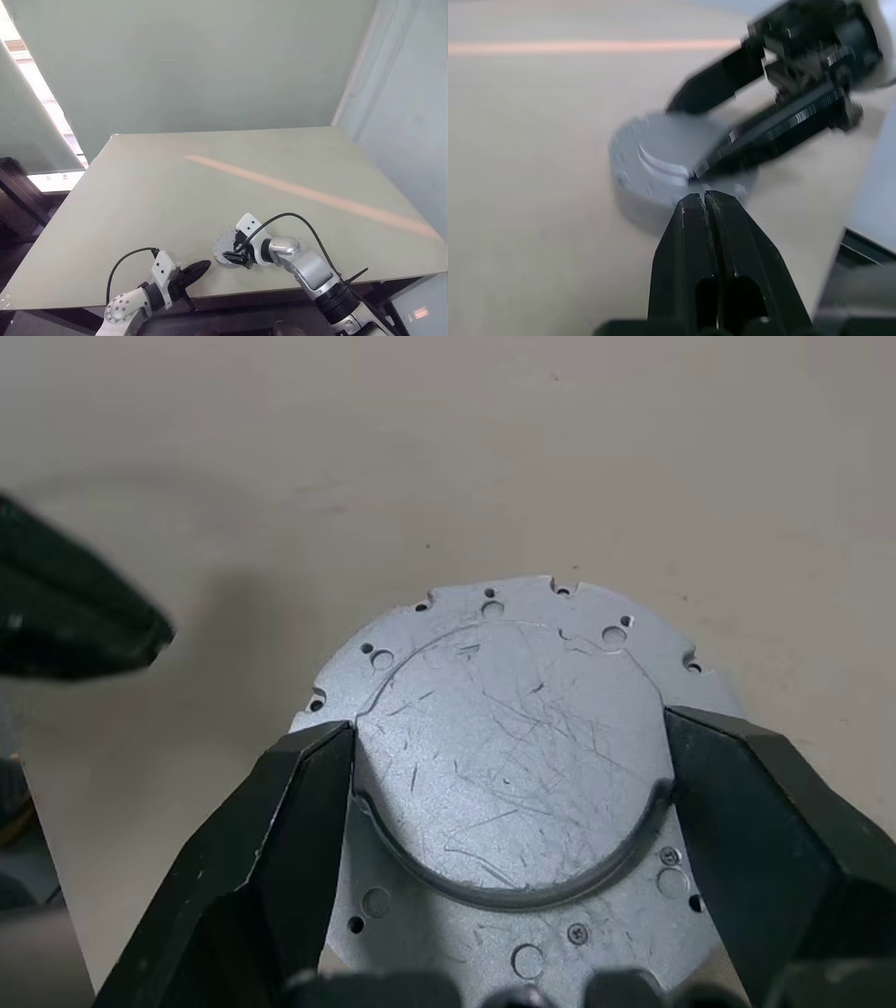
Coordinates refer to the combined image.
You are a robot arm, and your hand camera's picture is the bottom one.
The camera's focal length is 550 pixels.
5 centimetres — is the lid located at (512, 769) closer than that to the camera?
No.
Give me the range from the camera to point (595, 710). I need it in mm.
It's about 96 millimetres away.
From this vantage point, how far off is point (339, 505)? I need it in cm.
Maybe 17.4 centimetres.
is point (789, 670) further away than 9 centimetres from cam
Yes.
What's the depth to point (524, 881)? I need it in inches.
About 3.4 inches from the camera.
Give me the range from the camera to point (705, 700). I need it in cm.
9.9 centimetres from the camera.
